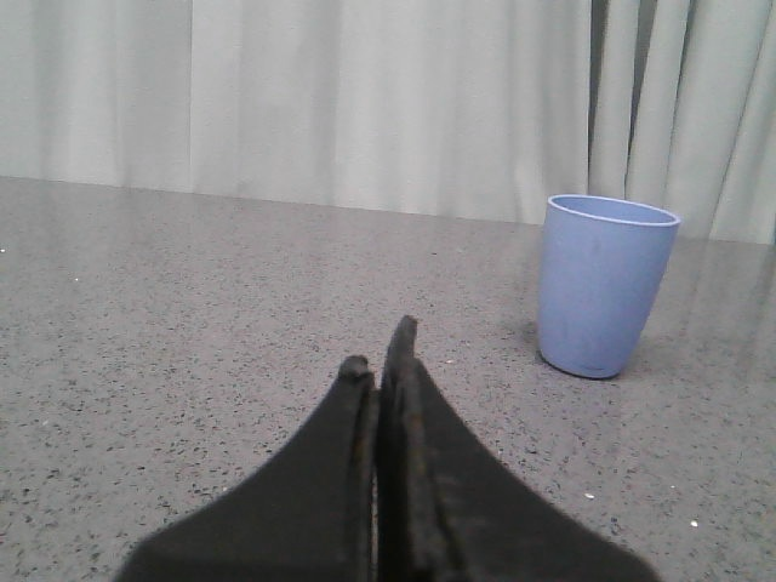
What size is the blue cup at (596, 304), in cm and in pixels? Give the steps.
Physical size ≈ 12.2 cm
Edge pixels: (583, 376), (616, 199)
Size in pixels = √((616 − 583)² + (376 − 199)²) = 180 px
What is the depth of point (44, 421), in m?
0.283
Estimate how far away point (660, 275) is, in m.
0.357
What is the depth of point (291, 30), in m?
0.710
